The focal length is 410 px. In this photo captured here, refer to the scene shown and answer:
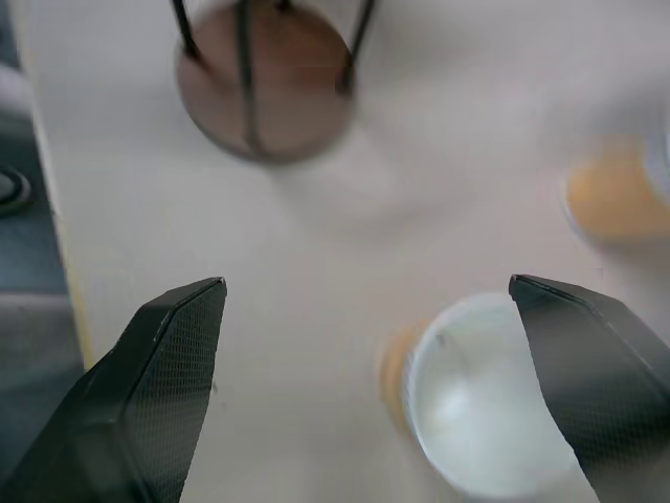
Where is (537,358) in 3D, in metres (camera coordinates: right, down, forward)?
(0.046, 0.024, 0.090)

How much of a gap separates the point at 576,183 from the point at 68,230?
301mm

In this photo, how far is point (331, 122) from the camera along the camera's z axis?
0.832ft

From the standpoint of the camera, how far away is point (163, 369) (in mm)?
67

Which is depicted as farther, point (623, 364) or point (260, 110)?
point (260, 110)

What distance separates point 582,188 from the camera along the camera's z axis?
0.26 m

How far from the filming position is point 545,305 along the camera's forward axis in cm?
8.7

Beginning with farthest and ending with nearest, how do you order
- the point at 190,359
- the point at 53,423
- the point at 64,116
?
the point at 64,116, the point at 190,359, the point at 53,423

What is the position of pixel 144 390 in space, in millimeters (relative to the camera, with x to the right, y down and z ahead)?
(-27, 21, 61)

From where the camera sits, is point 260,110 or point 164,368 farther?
point 260,110

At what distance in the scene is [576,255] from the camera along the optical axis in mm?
271

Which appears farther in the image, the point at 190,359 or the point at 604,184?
the point at 604,184

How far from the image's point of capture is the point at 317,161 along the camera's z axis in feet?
0.82

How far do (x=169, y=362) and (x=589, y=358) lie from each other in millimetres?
73

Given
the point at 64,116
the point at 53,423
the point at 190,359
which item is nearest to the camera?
the point at 53,423

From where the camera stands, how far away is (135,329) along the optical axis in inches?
2.74

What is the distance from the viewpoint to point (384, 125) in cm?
26.2

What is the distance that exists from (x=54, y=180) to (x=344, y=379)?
0.624 feet

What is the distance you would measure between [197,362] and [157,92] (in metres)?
0.21

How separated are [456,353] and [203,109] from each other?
0.662 ft

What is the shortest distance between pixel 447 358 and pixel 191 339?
0.618 ft

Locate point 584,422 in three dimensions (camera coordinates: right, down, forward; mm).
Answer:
(46, 31, 74)

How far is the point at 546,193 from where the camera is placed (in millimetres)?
276
